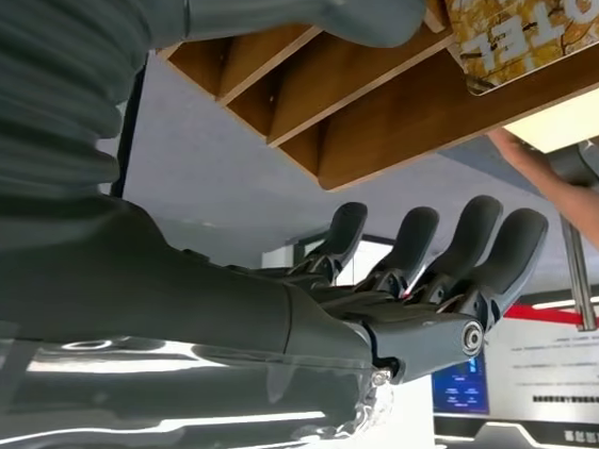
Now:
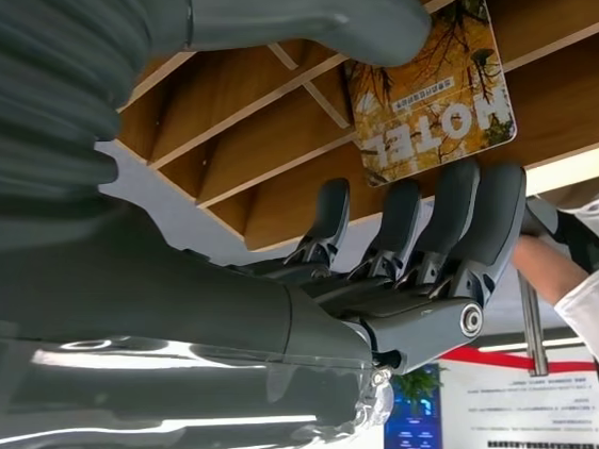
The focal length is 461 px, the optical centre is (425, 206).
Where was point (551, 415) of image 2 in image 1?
[596, 370]
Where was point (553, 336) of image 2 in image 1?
[597, 293]
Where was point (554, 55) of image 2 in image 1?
out of view
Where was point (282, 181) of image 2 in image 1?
[354, 114]
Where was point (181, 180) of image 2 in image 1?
[251, 115]
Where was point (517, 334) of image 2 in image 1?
[562, 292]
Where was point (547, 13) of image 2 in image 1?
out of view
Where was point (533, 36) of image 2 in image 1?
out of view
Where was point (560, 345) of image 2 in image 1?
out of view
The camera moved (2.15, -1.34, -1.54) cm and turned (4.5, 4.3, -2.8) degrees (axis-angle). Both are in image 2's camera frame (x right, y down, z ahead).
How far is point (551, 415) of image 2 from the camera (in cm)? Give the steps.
Same point in image 1: (596, 370)
Lens distortion: small
Without the rotation = (596, 370) rotated by (-4.5, -4.3, 2.8) degrees = (553, 415)
Disparity in x = 553 − 551 = 2 px, too small to triangulate
Depth by eye ≈ 551.4 cm
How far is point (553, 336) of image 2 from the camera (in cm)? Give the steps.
Same point in image 1: (597, 293)
Lens distortion: small
Without the rotation = (597, 293) rotated by (-4.5, -4.3, 2.8) degrees = (556, 336)
Disparity in x = 556 − 553 = 3 px, too small to triangulate
Depth by eye ≈ 488.7 cm
